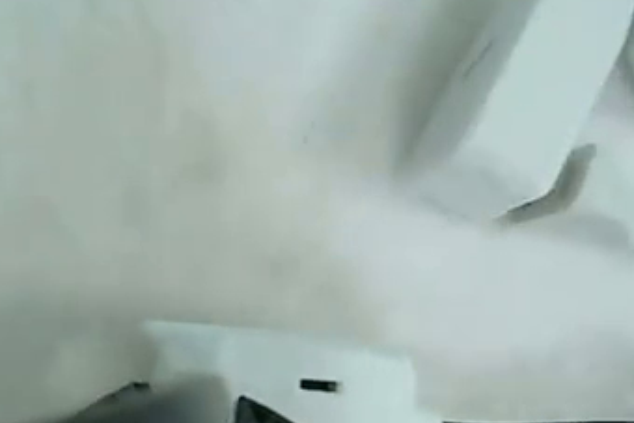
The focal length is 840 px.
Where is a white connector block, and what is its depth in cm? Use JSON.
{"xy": [500, 133], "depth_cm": 15.0}
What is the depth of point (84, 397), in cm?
16.0
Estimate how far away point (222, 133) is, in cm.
17.3
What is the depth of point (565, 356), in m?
0.173
